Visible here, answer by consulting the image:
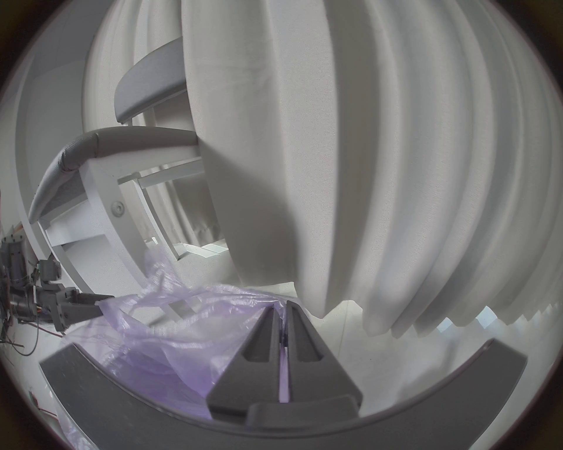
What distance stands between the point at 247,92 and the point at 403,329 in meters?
0.531

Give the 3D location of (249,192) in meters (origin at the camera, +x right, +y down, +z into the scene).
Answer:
(-0.061, -0.065, 0.285)

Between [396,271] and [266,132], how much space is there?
30.4 cm

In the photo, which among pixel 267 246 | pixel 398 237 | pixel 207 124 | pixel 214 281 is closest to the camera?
pixel 398 237

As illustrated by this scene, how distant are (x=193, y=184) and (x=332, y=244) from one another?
52.4 centimetres

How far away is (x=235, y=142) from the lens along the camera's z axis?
0.770 ft

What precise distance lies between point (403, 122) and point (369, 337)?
425mm

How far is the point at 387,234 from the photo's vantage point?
0.219 m

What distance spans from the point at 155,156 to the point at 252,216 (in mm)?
206

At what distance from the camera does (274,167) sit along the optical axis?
266mm

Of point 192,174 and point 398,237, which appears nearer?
point 398,237

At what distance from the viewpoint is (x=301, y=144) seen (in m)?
0.189

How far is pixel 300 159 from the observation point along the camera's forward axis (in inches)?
8.02

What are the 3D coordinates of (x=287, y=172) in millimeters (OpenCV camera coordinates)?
(12, -96, 265)

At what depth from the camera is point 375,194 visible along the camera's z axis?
0.209 metres

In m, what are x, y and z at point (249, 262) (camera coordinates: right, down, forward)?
(-0.081, 0.094, 0.380)

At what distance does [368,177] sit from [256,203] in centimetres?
20.5

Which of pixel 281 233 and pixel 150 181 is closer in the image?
pixel 281 233

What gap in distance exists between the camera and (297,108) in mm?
170

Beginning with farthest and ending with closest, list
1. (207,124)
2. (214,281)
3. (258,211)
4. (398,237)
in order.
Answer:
(214,281), (258,211), (207,124), (398,237)

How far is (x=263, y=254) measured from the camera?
369mm

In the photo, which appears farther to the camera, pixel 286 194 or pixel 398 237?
pixel 286 194

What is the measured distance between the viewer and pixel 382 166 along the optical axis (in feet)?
0.612
